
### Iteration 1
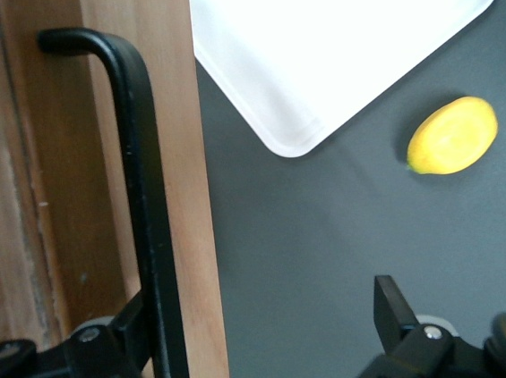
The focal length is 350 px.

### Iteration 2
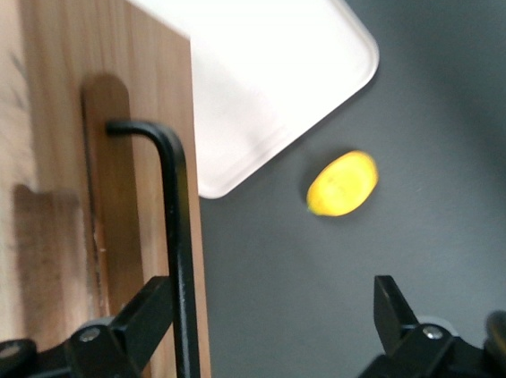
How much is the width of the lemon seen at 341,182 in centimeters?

5.4cm.

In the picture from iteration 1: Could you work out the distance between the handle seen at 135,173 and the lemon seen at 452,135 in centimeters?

27.4cm.

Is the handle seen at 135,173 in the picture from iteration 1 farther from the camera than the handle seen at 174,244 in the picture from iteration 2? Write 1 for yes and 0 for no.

0

